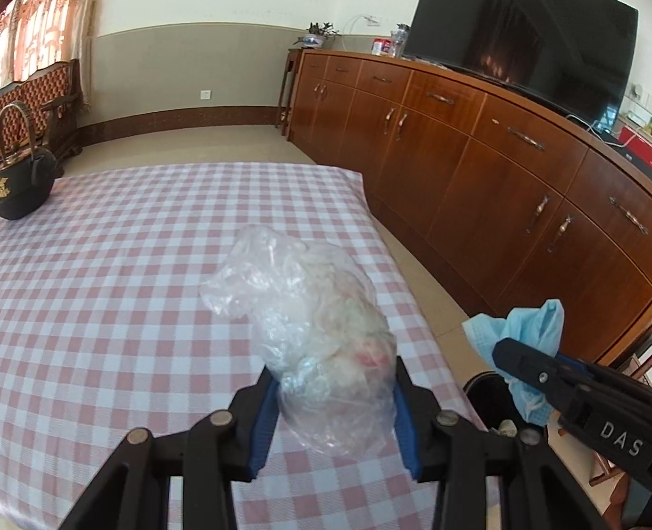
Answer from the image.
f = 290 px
In the depth comparison of the desk seen at (105, 276) and the spot at (313, 221), the closer one is the desk seen at (105, 276).
Out of the spot at (360, 207) and the spot at (525, 160), the one further from the camera is the spot at (525, 160).
The spot at (278, 70) has a depth from the camera of 211.1 centimeters.
The spot at (545, 409) and the desk seen at (105, 276) are 36.4 centimeters apart.
The straight-line distance between the spot at (313, 221) and the spot at (360, 207) is 8.7 centimeters.
In this photo, of the spot at (126, 181) and the spot at (545, 409), the one closer to the camera is the spot at (545, 409).
